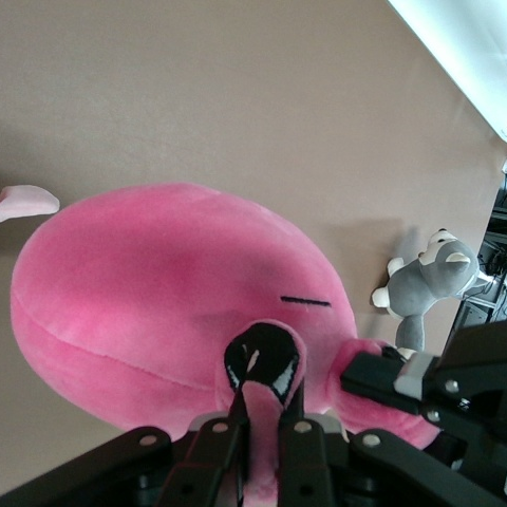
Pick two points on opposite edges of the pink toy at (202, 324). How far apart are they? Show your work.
Real span: about 20.5 cm
Edges: (36, 232), (422, 446)
Span in the image = sqrt((422 - 36)^2 + (446 - 232)^2) = 441 px
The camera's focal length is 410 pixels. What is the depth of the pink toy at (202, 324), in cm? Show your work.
Depth = focal length * real span / span in the image = 410 * 20.5 / 441 = 19.1 cm
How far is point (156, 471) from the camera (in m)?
0.11
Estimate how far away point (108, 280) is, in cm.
17.8
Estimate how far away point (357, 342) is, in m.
0.20
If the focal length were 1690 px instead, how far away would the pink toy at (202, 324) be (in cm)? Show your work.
Depth = focal length * real span / span in the image = 1690 * 20.5 / 441 = 78.6 cm
